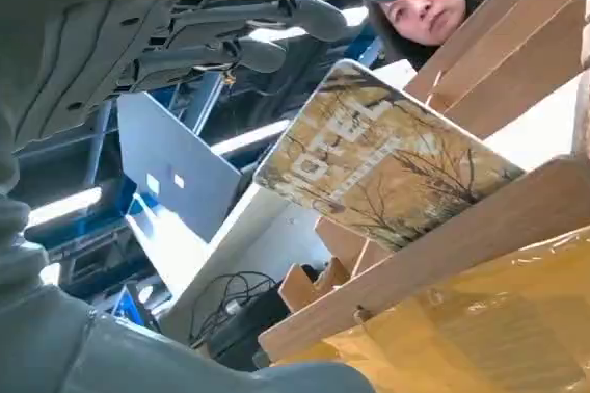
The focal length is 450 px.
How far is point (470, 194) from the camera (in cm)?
10.1
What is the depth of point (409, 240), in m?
0.120
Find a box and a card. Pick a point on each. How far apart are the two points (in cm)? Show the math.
Box: at (518, 214), depth: about 9.3 cm
Card: at (384, 167), depth: about 10.1 cm
Gap across the image: about 2.9 cm
Depth gap = 10.1 - 9.3 = 0.8 cm
Total distance = sqrt(gap across the image^2 + depth gap^2) = sqrt(2.9^2 + 0.8^2) = 3.0 cm
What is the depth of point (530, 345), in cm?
10.2
